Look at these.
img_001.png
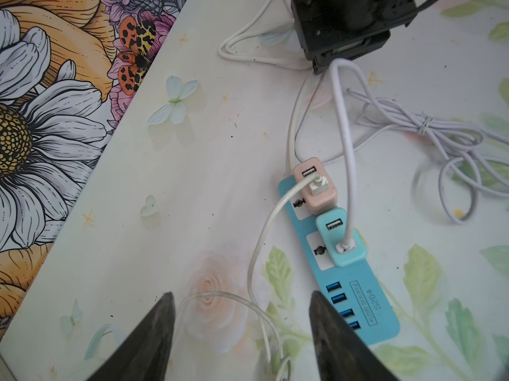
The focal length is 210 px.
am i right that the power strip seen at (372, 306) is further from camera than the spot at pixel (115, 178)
no
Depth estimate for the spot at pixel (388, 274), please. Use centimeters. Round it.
approx. 22 cm
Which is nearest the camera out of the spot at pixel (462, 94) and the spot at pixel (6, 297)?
the spot at pixel (462, 94)
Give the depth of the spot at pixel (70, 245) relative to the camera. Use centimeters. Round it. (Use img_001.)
approx. 36 cm
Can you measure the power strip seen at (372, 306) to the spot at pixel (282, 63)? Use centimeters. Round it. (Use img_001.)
approx. 32 cm
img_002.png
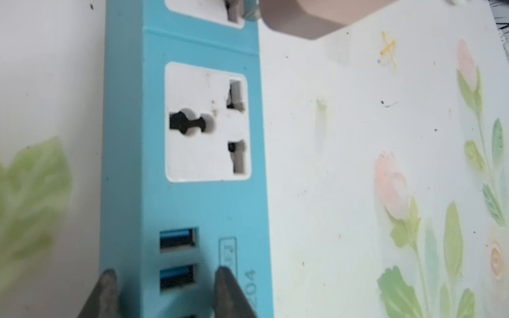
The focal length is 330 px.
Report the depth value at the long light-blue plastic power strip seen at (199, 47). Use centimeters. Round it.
approx. 10 cm
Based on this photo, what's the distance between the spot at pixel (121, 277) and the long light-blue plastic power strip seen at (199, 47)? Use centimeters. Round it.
approx. 7 cm
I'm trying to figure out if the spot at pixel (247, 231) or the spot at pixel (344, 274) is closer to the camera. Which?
the spot at pixel (247, 231)
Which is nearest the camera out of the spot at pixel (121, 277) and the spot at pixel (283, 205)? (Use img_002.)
the spot at pixel (121, 277)
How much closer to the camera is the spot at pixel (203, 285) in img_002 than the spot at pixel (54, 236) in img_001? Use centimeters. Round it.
30 cm
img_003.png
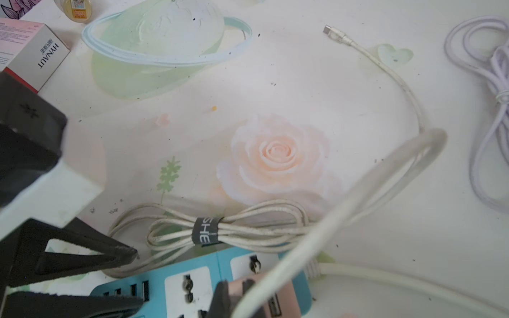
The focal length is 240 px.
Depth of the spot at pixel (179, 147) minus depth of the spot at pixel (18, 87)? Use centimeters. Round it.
approx. 17 cm
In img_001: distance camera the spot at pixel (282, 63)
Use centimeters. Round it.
approx. 33 cm
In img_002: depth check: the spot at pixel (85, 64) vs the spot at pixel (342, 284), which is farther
the spot at pixel (342, 284)
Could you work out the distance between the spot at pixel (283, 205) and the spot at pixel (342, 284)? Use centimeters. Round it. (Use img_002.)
approx. 6 cm
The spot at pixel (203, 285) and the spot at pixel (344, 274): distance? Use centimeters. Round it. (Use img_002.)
approx. 12 cm
